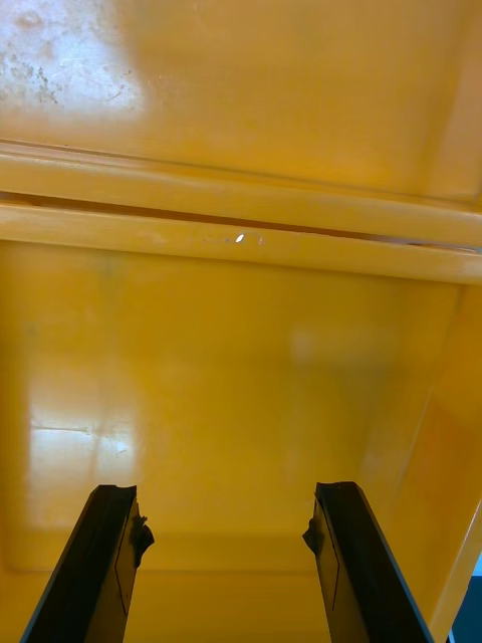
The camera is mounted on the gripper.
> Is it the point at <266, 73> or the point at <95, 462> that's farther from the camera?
That's the point at <95, 462>.
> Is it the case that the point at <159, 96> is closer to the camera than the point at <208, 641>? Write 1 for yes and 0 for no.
1
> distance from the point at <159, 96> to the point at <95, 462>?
About 9.3 in, straight-line.
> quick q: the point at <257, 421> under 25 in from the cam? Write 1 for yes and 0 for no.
1
